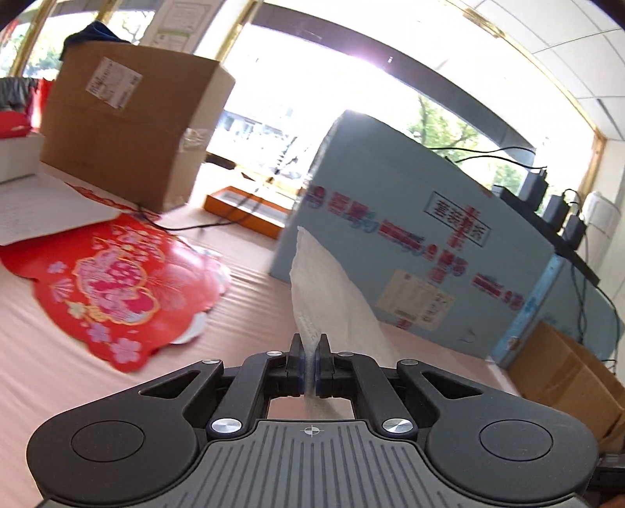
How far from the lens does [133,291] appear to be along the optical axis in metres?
0.253

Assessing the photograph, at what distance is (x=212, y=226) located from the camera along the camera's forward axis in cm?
51.4

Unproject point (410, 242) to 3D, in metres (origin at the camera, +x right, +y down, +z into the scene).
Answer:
(0.147, -0.041, 0.427)

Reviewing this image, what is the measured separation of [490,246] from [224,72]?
542 mm

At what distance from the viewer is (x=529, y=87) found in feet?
7.042

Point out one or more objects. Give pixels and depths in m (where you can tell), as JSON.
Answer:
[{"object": "bag", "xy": [324, 288]}, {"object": "brown cardboard box", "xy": [129, 124], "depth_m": 0.385}, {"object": "red paper decoration", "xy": [117, 281], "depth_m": 0.251}]

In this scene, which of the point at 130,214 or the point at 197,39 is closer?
the point at 130,214

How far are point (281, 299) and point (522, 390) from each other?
511mm

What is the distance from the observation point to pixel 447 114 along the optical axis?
301.0cm

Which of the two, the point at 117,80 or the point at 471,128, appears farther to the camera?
the point at 471,128

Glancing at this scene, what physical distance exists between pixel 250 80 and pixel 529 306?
3.452 metres

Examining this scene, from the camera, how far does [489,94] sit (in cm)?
260.4

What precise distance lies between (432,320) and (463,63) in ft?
11.406

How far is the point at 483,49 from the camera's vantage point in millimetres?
2085

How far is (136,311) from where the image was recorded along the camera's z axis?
0.233 metres

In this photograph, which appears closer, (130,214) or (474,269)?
(130,214)

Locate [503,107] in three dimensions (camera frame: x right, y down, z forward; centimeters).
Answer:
(236.1, -201.3, 263.0)

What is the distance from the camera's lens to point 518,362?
0.492 metres
